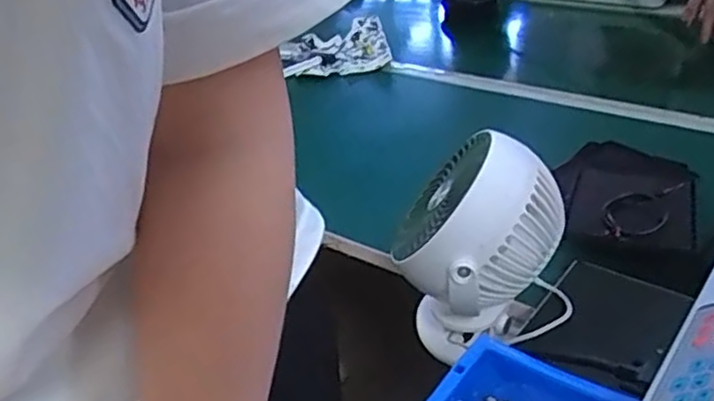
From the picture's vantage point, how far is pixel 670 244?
614 millimetres

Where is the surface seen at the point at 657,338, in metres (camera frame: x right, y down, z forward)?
(0.263, 0.121, 0.593)

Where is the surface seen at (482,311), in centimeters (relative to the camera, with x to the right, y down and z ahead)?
(10.4, 9.1, 55.8)

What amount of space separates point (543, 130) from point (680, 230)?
435 mm

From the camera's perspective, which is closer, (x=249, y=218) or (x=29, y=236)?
(x=29, y=236)

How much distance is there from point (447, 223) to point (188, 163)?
28.5cm

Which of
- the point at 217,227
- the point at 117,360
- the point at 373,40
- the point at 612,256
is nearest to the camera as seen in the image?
the point at 217,227

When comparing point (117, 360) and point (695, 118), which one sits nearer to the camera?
point (117, 360)

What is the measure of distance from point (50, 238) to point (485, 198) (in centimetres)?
35.3

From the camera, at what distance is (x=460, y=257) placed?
1.663ft

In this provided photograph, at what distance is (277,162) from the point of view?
10.84 inches

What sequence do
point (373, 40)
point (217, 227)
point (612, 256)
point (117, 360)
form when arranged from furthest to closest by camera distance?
point (373, 40) → point (612, 256) → point (117, 360) → point (217, 227)

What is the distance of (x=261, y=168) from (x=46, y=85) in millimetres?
96

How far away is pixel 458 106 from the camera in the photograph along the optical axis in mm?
1162

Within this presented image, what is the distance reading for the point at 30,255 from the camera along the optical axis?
209 millimetres

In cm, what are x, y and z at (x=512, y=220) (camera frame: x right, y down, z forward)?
(11.4, 1.5, 50.0)

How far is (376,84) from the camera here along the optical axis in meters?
1.21

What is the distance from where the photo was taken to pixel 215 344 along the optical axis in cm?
27.0

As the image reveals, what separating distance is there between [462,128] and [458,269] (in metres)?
0.68

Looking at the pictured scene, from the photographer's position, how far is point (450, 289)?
20.32 inches

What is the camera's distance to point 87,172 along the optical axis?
8.20 inches

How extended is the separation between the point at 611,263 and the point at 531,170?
15.5 centimetres

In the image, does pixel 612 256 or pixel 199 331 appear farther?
pixel 612 256
